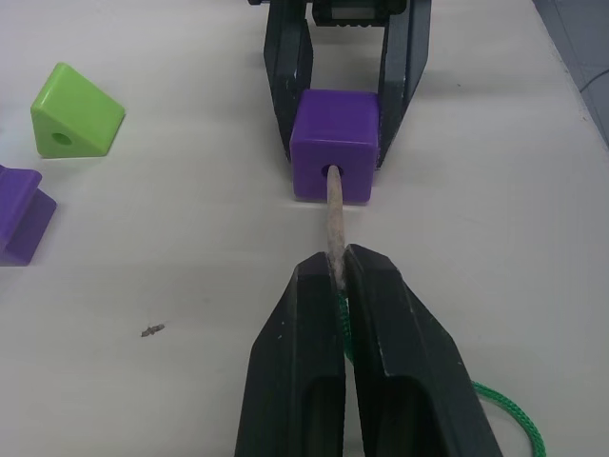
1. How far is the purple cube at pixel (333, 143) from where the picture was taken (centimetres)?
11.9cm
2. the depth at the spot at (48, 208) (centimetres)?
14.3cm
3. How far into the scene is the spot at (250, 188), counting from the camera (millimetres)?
145mm
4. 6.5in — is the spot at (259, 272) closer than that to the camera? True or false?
true
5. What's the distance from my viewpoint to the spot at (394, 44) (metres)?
0.130m
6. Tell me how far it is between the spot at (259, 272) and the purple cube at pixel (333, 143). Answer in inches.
1.9in
